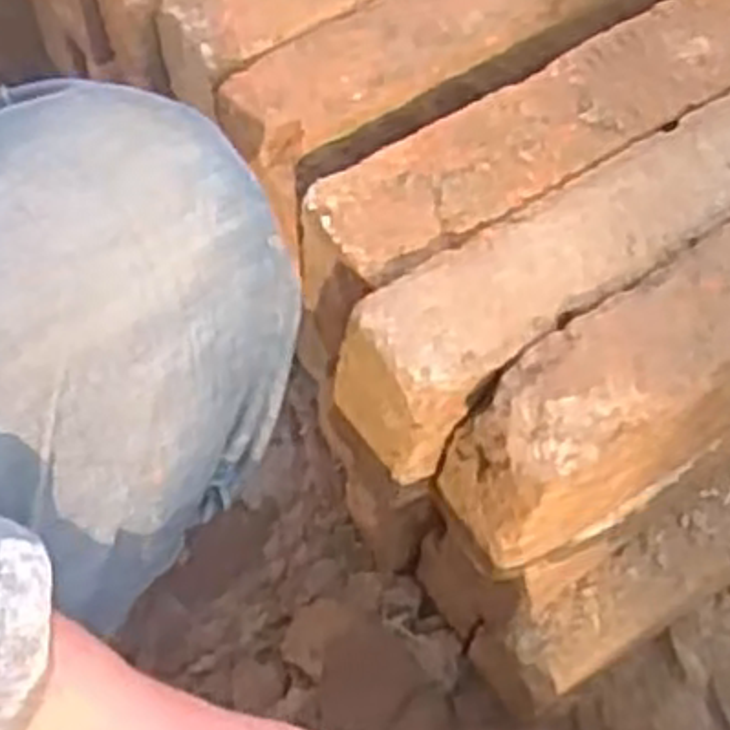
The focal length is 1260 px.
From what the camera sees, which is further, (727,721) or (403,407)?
(727,721)

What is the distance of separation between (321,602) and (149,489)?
0.365 meters

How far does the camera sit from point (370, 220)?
49.6 centimetres

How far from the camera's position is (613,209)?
1.655 feet

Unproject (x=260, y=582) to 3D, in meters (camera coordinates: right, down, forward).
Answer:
(-0.061, 0.129, 0.779)

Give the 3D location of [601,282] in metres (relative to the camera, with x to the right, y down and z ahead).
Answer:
(0.093, -0.032, 0.489)

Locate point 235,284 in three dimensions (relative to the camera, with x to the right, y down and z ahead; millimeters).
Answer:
(-41, -26, 407)

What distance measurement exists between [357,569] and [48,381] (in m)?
0.420

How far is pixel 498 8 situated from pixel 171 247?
231 mm

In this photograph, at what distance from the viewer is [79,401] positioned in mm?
381

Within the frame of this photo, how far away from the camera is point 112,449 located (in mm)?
390

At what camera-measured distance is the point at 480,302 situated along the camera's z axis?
0.483 metres

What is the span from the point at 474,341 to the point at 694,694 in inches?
14.77

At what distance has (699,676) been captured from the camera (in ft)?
2.493

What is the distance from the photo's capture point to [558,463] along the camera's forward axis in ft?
1.480

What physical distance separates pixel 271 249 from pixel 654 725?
444mm

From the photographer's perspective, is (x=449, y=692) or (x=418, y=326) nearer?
(x=418, y=326)

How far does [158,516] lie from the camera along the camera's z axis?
1.357 ft

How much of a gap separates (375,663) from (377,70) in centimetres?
35.5

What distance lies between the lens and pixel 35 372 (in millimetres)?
375
